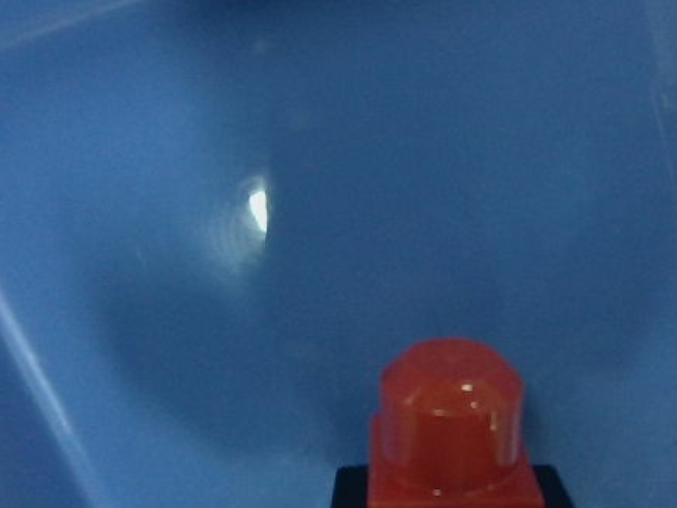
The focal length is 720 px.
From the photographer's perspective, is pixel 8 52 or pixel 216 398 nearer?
pixel 8 52

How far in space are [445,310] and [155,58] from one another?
0.079m

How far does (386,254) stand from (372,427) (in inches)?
1.42

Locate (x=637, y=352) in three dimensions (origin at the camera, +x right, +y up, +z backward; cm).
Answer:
(6.8, -2.3, -16.2)

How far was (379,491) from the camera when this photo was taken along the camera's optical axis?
12.6cm

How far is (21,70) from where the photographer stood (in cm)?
14.2

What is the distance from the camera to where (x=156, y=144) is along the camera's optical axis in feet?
0.480

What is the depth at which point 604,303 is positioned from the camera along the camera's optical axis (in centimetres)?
15.8

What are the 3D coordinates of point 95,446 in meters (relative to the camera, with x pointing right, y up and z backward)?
(-0.053, -0.043, -0.164)

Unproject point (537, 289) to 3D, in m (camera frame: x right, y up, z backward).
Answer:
(0.044, -0.008, -0.157)

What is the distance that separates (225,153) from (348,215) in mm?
28

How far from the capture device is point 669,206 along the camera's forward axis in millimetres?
152

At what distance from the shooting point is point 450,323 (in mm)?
159

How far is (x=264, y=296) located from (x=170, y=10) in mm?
60

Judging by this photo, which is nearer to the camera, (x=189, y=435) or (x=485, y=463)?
(x=485, y=463)

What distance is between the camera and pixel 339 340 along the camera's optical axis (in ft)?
0.522

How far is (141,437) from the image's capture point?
16.4 cm

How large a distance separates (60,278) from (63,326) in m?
0.011

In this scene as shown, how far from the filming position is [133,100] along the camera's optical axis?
0.144 m

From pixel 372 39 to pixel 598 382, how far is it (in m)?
0.092
